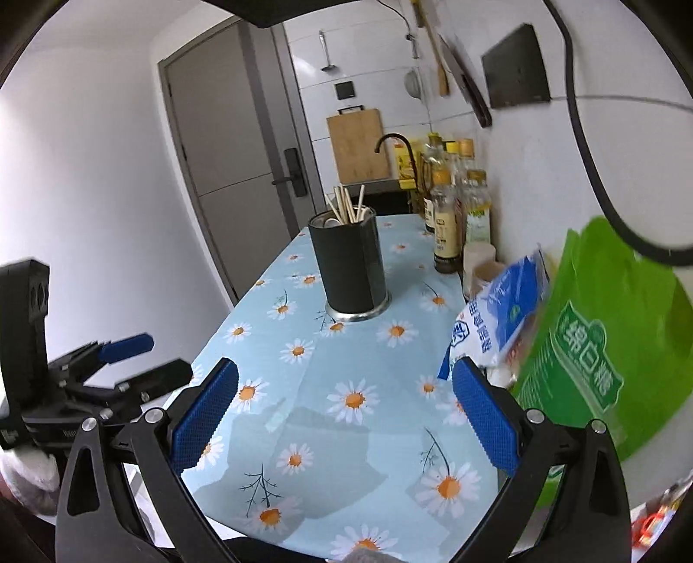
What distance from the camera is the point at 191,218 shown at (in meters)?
1.59

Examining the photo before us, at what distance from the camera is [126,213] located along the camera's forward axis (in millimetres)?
1086

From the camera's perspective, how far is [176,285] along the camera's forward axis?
1488 millimetres

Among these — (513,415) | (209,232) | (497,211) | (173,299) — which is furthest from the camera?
(209,232)

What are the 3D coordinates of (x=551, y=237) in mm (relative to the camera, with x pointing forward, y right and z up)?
(218, 223, 54)

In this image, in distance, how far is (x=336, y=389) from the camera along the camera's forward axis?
326 millimetres

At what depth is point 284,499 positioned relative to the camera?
0.20m

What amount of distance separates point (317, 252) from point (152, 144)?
1650 mm

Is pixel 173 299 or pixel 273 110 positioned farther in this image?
pixel 173 299

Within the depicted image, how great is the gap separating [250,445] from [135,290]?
1417 millimetres

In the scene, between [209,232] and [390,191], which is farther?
[209,232]

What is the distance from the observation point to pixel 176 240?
1480 mm

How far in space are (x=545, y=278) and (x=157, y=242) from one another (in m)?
1.77

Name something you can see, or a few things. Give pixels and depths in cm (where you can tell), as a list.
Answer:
- green bag (607, 346)
- blue-and-white bag (497, 320): 26.7 cm

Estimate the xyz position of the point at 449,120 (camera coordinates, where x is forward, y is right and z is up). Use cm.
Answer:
(60.8, 30.3, 47.6)

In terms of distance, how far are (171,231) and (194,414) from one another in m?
1.78

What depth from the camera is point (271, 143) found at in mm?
1264

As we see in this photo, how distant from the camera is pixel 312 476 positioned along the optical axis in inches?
8.88
